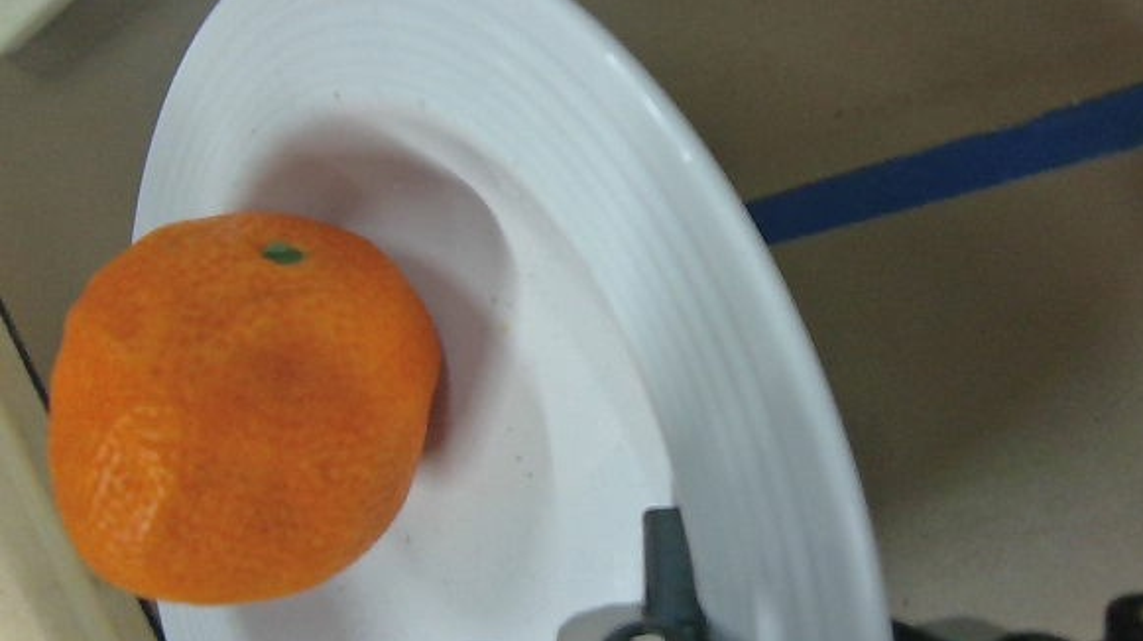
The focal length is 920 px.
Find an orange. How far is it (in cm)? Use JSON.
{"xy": [246, 368], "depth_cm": 16.0}
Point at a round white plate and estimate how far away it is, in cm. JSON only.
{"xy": [390, 87], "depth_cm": 14.7}
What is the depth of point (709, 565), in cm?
11.6
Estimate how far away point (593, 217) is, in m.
0.12
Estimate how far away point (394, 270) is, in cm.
18.2
